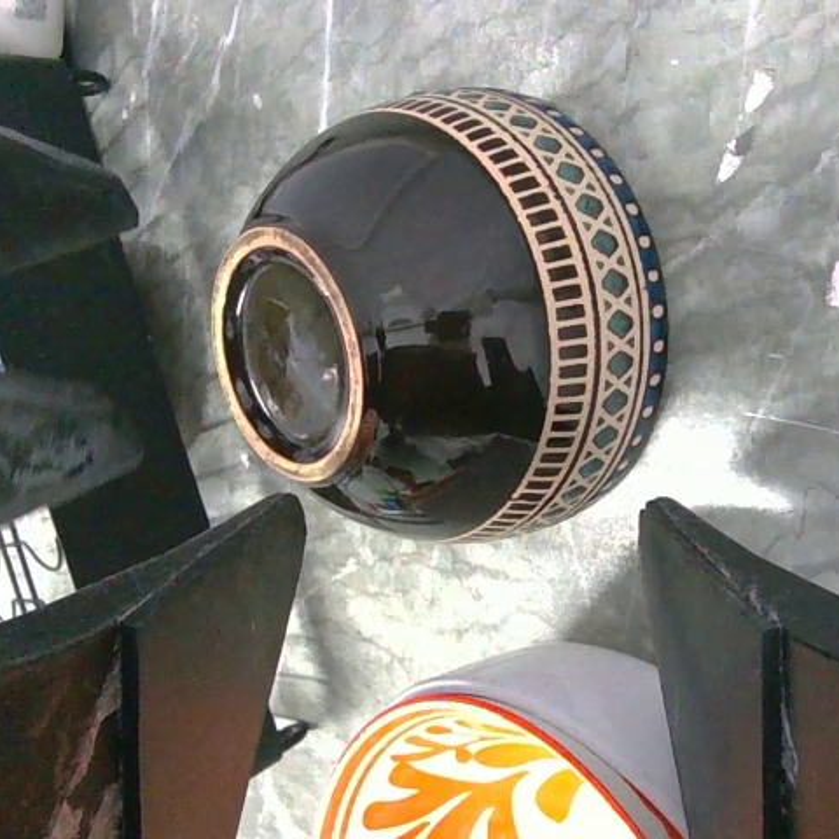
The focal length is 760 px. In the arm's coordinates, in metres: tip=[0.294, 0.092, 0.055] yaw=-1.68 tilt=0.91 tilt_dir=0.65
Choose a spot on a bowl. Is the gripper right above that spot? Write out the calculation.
Bowl: pixel (441, 296)
Spot straight below the gripper: (506, 496)
Gap right in the picture ≈ -0.006 m
Gap up in the picture ≈ 0.042 m
Picture right, in the arm's axes = (cos(yaw), sin(yaw)) = (cos(-1.68), sin(-1.68)) = (-0.109, -0.994)
Picture up, in the arm's axes = (-sin(yaw), cos(yaw)) = (0.994, -0.109)
Move = gap right × picture right + gap up × picture up = -0.006 × (-0.109, -0.994) + 0.042 × (0.994, -0.109) = (0.042, 0.001) m
New position = tip + move = (0.294, 0.092) + (0.042, 0.001) = (0.336, 0.093) m
Distance to move = √(0.042² + 0.001²) = 0.042 m
Lined up (within 0.02 m)? 0.042 ≥ 0.02, so no
